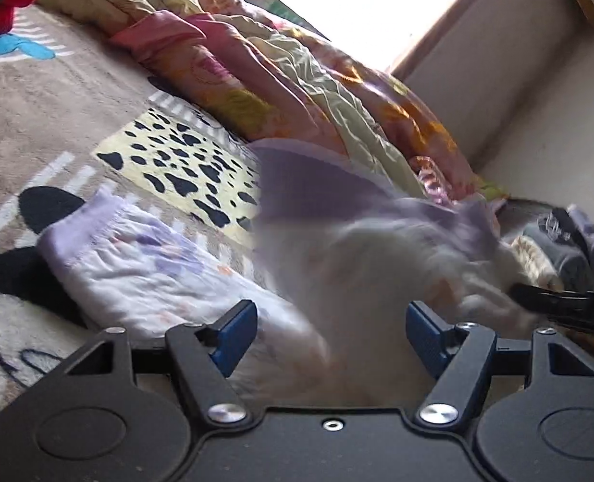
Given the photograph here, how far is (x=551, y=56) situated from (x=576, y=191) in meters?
1.095

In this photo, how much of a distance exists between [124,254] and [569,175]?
1906mm

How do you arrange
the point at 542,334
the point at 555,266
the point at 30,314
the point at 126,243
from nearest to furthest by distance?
the point at 542,334
the point at 30,314
the point at 126,243
the point at 555,266

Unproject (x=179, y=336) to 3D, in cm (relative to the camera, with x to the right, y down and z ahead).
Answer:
(-3.3, 2.7, 9.5)

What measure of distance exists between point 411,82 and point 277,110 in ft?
4.233

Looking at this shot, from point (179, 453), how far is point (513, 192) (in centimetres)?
201.7

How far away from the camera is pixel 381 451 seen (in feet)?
0.170

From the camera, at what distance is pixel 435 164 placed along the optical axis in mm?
932

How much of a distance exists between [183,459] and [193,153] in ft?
1.488

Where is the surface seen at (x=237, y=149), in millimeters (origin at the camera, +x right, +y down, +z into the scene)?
(-106, -158, 604)

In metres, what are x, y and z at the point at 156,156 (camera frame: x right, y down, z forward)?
(-0.158, -0.092, 0.371)

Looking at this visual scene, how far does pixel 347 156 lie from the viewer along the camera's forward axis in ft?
2.456

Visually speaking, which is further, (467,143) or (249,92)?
(467,143)

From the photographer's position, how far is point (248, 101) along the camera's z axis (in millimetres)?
686

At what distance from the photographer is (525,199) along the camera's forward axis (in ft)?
5.037

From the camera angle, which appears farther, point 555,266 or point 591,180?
point 591,180

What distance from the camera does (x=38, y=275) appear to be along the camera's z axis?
15.5cm

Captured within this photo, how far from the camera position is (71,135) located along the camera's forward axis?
0.907ft

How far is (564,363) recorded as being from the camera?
0.072 meters

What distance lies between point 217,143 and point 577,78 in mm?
2202

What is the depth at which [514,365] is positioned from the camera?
0.085 m

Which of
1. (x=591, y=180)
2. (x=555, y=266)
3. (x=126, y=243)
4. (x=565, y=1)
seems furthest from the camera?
(x=565, y=1)
